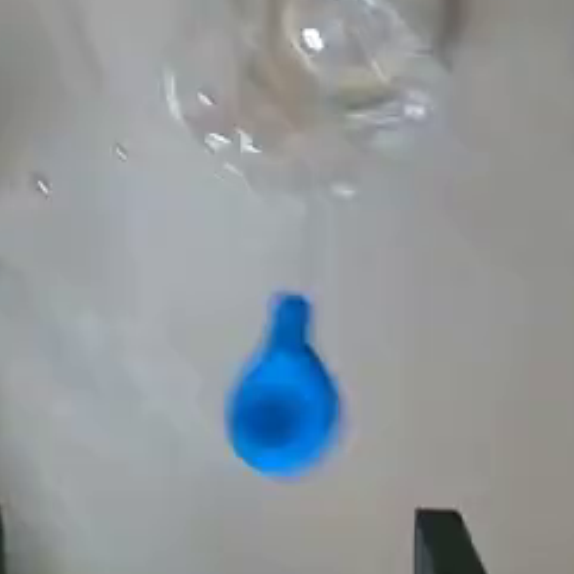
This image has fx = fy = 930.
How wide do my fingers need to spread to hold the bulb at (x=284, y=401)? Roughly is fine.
Approx. 3 centimeters
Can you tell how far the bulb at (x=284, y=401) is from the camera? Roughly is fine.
Approx. 24 centimeters
